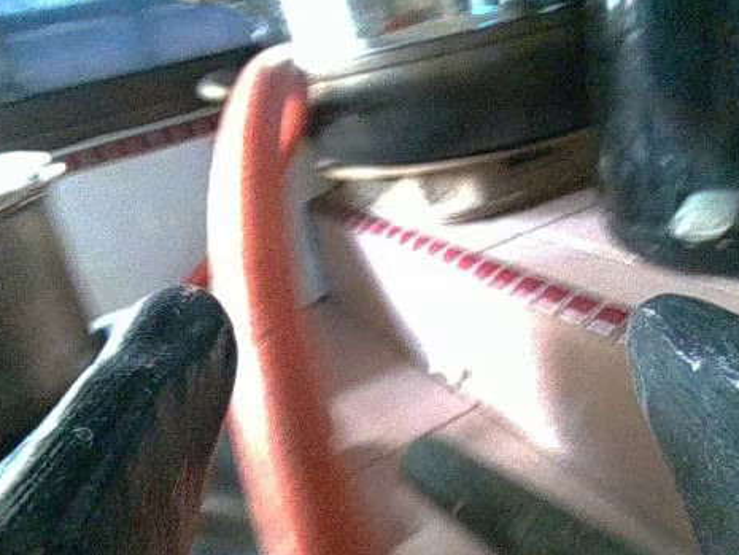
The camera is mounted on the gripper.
Question: The small dark green cylinder seen at (530,533) — depth? Reply in plain English.
Answer: Somewhere near 28.6 centimetres.

Question: Compute the depth of the spot at (510,436) in camera coordinates. Reply in plain English.
Answer: Maybe 37.3 centimetres.

Question: Distance from camera to the spot at (421,45) minus distance to the spot at (638,81): what is it? Reply in plain English.
Answer: The gap is 11.1 centimetres.

Question: How far does the camera sit from the spot at (498,140)? Reply in plain English.
Answer: Roughly 41.4 centimetres from the viewpoint.

Question: please estimate depth for the spot at (62,261)
Reply in plain English.
Answer: The camera is 35.1 centimetres from the spot at (62,261).

Question: Where along the depth axis is the spot at (677,209), counting from the camera? Reply in plain English.
Answer: 28.4 centimetres.

